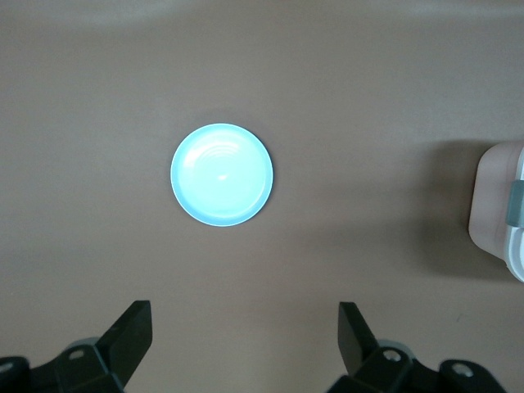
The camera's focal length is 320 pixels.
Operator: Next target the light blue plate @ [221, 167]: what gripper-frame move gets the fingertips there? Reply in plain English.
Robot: The displacement from the fingertips to the light blue plate in the end-effector frame is 3in left, 3in up and 17in forward.
